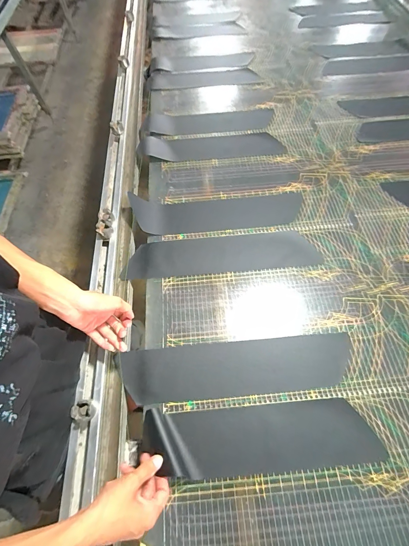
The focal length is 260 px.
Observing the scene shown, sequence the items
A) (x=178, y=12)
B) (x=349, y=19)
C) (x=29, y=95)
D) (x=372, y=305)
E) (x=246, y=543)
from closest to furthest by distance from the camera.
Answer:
(x=246, y=543)
(x=372, y=305)
(x=349, y=19)
(x=178, y=12)
(x=29, y=95)

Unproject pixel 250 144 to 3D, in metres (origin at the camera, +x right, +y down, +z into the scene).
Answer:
(0.146, -0.409, 0.822)

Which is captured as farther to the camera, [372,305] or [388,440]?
[372,305]

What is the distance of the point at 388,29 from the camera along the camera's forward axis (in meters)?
0.929

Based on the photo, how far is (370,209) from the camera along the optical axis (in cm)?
67.2

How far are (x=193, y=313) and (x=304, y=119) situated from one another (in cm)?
72.5

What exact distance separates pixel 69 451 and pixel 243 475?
0.302 metres

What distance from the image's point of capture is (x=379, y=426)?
1.544 feet

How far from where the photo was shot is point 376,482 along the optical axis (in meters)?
0.436

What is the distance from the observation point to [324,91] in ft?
2.852

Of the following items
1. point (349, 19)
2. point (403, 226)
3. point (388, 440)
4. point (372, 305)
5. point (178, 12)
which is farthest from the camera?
point (178, 12)

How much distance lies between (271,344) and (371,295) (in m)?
0.256

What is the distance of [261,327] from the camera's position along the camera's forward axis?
563mm

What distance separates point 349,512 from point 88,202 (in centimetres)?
193.0

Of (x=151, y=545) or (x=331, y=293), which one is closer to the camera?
(x=151, y=545)

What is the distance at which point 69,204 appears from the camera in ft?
5.526

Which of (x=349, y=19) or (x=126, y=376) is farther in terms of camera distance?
(x=349, y=19)

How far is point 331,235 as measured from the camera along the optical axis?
2.125 feet

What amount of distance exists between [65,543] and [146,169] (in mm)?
801

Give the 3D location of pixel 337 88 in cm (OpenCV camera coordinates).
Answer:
(44.7, -62.1, 87.0)

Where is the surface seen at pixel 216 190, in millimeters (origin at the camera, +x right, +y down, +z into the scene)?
(34, -236, 739)

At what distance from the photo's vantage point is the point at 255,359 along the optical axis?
1.748 ft

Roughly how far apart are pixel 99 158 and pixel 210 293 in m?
1.787
